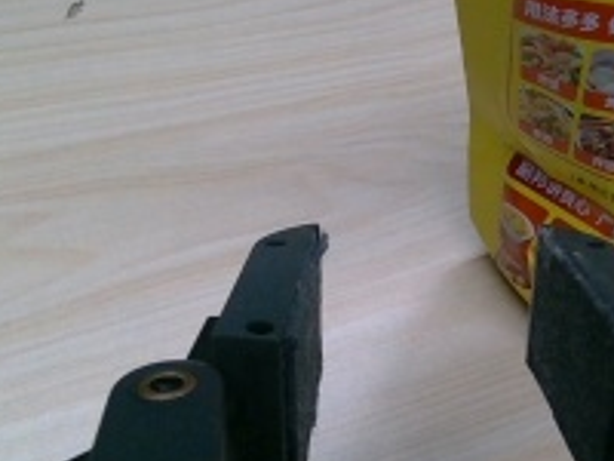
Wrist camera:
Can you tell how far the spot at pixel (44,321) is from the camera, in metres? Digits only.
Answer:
0.192
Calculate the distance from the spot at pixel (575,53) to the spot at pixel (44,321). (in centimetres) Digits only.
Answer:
15.2
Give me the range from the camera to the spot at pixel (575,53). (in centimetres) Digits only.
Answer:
13.1
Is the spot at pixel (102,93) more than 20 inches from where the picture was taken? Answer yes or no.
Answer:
no
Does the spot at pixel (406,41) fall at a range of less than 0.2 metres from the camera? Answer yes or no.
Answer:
no
